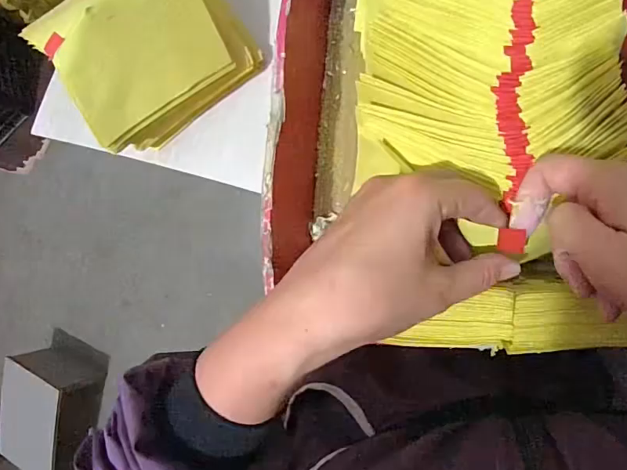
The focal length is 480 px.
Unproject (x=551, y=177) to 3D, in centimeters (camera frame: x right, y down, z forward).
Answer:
(11.8, -3.2, 22.1)

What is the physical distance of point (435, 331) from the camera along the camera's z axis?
260mm

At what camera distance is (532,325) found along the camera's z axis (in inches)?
10.12

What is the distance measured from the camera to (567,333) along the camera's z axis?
25.3 cm

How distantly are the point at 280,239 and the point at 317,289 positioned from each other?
0.442 ft

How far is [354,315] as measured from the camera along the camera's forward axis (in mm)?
212

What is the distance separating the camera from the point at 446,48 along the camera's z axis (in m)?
0.286

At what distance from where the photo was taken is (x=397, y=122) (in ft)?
0.948

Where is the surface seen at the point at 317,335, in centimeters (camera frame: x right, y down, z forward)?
(0.1, 4.4, 21.2)

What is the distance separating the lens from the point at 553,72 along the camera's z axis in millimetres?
269

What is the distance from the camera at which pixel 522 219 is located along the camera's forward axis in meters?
0.240

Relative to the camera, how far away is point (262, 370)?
0.215 meters

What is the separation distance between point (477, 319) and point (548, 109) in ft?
0.457

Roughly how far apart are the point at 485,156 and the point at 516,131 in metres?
0.026

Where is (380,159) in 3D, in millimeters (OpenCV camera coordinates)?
(40, -48, 297)
